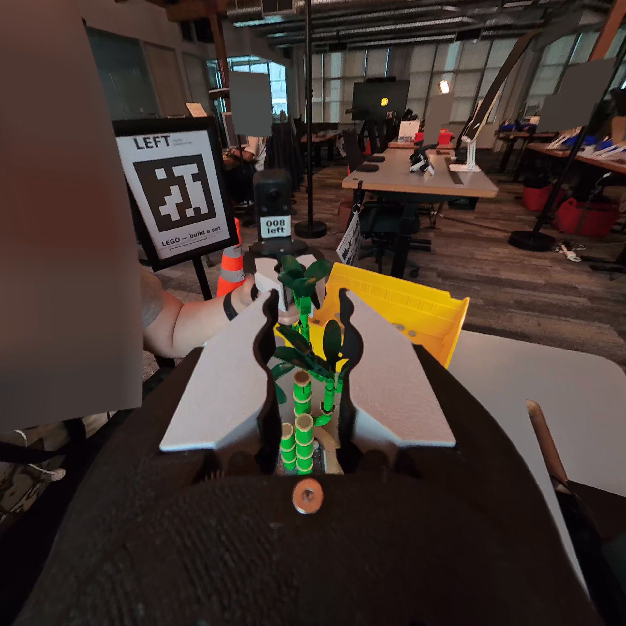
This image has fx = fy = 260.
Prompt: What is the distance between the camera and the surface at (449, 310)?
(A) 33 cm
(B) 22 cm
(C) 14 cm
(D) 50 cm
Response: D

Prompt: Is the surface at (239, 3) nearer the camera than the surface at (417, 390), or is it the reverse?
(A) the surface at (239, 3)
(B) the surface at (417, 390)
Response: B

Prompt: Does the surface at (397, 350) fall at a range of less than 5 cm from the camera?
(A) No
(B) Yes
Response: A

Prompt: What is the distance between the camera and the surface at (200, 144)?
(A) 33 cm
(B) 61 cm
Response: B

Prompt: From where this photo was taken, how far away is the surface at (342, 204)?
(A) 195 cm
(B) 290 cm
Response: B

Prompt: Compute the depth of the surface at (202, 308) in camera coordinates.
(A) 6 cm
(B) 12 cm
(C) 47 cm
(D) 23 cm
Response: C

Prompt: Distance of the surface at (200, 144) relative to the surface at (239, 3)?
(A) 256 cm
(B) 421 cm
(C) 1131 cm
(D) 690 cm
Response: D

